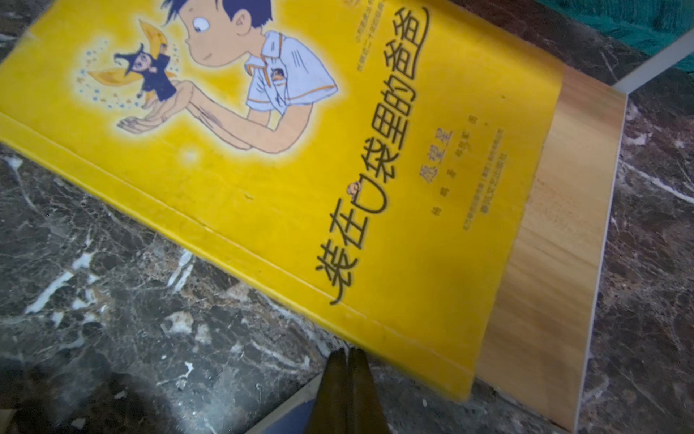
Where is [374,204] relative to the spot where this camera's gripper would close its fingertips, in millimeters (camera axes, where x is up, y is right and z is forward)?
(58, 13, 1)

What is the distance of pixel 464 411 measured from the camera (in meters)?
0.139

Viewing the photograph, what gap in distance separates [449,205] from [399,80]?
0.057m

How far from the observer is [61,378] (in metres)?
0.126

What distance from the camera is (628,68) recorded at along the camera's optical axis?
0.224m

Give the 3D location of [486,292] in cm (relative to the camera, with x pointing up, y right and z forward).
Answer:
(-2.3, 5.2, 9.0)

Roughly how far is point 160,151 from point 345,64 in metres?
0.084

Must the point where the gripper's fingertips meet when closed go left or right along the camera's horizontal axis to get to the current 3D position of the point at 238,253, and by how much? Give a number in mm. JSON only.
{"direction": "left", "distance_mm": 37}

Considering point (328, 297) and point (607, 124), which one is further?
point (607, 124)

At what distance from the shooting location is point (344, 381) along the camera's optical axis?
73 mm

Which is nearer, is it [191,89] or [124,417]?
[191,89]

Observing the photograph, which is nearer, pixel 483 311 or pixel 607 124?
pixel 483 311

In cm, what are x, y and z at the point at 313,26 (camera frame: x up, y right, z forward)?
(8.5, -1.4, 11.1)

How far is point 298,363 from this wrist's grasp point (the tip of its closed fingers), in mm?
54

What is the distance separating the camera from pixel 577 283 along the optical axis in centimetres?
12.5

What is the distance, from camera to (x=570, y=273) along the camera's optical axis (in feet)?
0.413

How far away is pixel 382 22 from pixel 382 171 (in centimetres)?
6.9

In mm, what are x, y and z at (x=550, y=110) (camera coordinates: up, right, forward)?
(48, 91, 108)

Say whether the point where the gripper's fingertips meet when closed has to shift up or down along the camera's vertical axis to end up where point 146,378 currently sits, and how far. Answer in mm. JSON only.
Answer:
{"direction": "down", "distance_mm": 26}

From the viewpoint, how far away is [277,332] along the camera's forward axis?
141mm

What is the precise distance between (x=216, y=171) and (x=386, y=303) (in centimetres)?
8.0

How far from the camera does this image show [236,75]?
0.342ft

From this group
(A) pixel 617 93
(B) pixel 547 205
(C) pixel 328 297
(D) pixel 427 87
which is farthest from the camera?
(A) pixel 617 93

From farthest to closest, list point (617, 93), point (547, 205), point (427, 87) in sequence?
point (617, 93), point (547, 205), point (427, 87)

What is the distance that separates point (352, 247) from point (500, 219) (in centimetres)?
6.0

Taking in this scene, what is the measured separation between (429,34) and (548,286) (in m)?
0.129

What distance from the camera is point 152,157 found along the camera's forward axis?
9.5cm
